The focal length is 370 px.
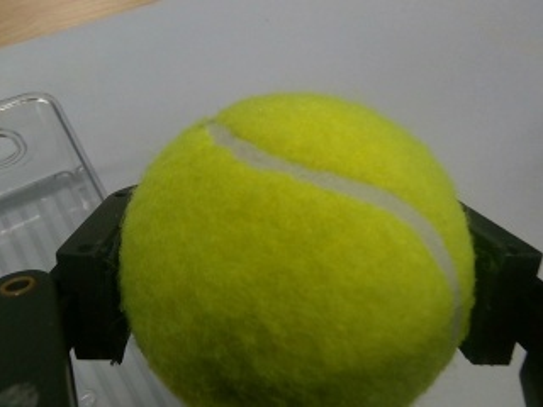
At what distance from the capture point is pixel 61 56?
0.25 m

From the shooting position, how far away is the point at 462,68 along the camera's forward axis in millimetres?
370

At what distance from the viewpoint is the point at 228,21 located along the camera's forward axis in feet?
1.01

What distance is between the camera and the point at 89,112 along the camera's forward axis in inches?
9.58

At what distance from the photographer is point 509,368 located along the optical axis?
0.868 feet

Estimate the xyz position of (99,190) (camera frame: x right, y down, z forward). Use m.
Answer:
(-0.109, -0.008, 0.223)

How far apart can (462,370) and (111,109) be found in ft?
0.97

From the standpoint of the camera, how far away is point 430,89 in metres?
0.35

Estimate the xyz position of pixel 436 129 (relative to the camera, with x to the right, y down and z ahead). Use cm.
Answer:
(14.1, -6.4, 33.1)

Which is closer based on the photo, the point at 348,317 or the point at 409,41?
the point at 348,317

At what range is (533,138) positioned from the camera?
1.190ft

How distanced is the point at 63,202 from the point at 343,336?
8.58 inches

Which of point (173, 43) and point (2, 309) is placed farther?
point (173, 43)

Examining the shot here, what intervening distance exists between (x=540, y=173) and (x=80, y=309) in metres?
0.39

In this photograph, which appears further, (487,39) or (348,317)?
(487,39)

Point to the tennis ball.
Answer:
(294, 255)

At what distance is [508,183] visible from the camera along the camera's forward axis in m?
0.33

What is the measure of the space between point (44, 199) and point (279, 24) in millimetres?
238
